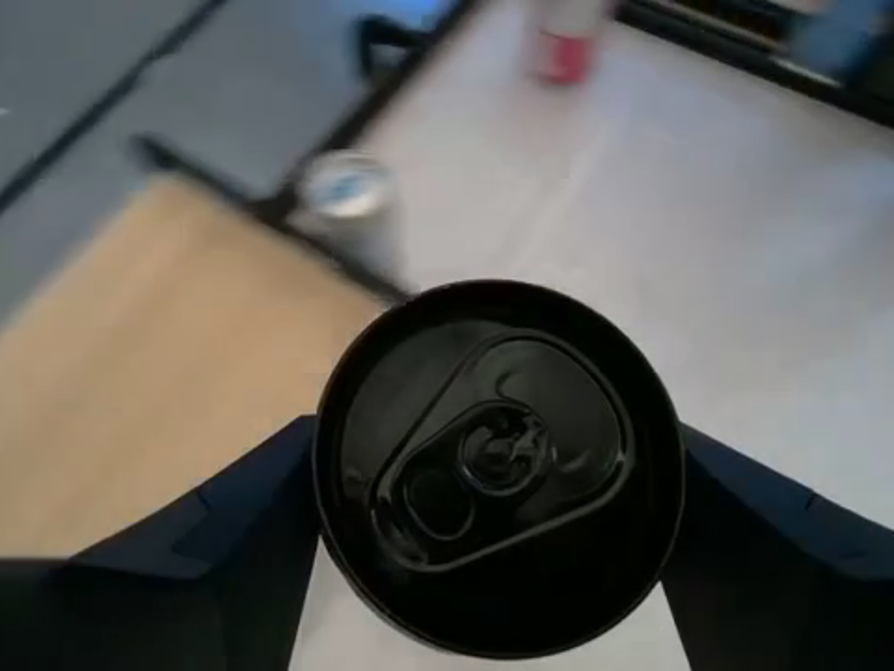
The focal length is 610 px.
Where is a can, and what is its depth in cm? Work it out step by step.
Location: (347, 192)
Edges: (298, 215), (392, 215)
Span in the image = 392 − 298 = 94 px
Physical span ≈ 5.7 cm
Depth = focal length × physical span / span in the image = 610 × 5.7 / 94 = 37.0 cm
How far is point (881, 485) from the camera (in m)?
0.411
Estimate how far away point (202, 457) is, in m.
0.307
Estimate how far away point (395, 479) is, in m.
0.093
